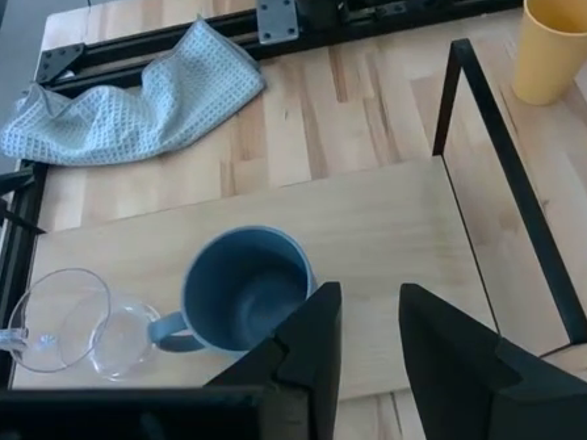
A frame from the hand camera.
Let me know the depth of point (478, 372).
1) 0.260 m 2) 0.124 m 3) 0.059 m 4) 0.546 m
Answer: 3) 0.059 m
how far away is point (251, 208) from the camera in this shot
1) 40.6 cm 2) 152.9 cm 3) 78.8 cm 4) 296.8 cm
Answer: 1) 40.6 cm
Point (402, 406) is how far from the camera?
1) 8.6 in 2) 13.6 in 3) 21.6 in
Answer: 2) 13.6 in
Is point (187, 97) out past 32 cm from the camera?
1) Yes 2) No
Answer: 1) Yes
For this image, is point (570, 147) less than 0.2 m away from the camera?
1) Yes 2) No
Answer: 2) No
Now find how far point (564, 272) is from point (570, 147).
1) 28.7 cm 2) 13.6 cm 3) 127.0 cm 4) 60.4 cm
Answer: 1) 28.7 cm
